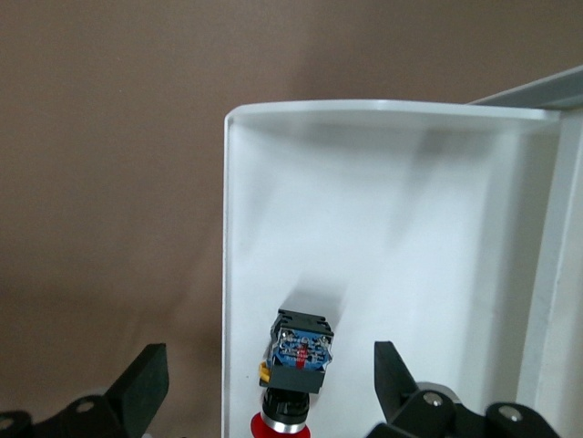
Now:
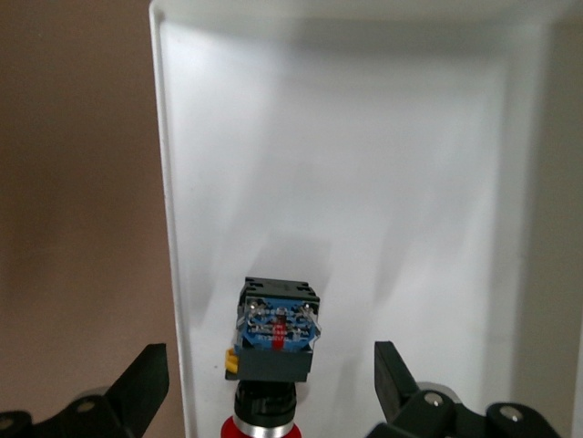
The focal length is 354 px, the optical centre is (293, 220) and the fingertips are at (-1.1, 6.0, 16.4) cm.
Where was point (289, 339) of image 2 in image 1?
[309, 361]
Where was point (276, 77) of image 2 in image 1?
[312, 166]
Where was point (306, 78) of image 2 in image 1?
[333, 167]
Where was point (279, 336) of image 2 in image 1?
[301, 358]
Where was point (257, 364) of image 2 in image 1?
[283, 377]
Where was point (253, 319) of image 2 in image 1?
[284, 344]
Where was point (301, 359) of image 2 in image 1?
[316, 377]
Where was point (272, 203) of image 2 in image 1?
[303, 257]
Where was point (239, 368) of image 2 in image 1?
[270, 378]
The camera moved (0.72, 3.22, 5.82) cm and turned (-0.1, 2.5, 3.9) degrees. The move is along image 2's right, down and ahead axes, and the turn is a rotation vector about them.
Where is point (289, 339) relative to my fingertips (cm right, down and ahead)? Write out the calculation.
Same point in image 1: (309, 361)
Lens distortion: small
Corrected for the turn = (309, 361) rotated by (0.1, -2.5, -3.9) degrees = (303, 359)
Disparity in y = 359 - 339 = 20 px
Pixels from centre = 359 - 220 = 139 px
Depth = (focal length · move down - pixels from centre · move ahead) / disparity = (354 · 3.22 - 139 · 5.82) / 20 = (1139.88 - 808.98) / 20 = 330.9 / 20 = 16.5 cm
Right of the camera = (x - centre x) · depth / focal length = (289 - 293) · 16.5 / 354 = -0.2 cm
Down from the camera = (y - centre y) · depth / focal length = (339 - 220) · 16.5 / 354 = 5.5 cm
From the fingertips = (right, down, depth) - fingertips = (-0.2, 5.5, 16.5) - (-1.1, 6.0, 16.4) = (0.9, -0.5, 0.1) cm
If I closed now, would that point be between the fingertips? yes
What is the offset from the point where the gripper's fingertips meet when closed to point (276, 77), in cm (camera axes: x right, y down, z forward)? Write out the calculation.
Same point in image 1: (312, 166)
Lens distortion: small
Corrected for the turn = (312, 166) rotated by (0.1, -2.5, -3.9) degrees = (293, 165)
Disparity in y = 165 - 77 = 88 px
Pixels from centre = 165 - 220 = -55 px
Depth = (focal length · move down - pixels from centre · move ahead) / disparity = (354 · 3.22 - (-55) · 5.82) / 88 = (1139.88 - (-320.1)) / 88 = 1459.98 / 88 = 16.6 cm
Right of the camera = (x - centre x) · depth / focal length = (276 - 293) · 16.6 / 354 = -0.8 cm
Down from the camera = (y - centre y) · depth / focal length = (77 - 220) · 16.6 / 354 = -6.7 cm
From the fingertips = (right, down, depth) - fingertips = (-0.8, -6.7, 16.6) - (-1.1, 6.0, 16.4) = (0.3, -12.7, 0.2) cm
If I closed now, would that point be between the fingertips? no
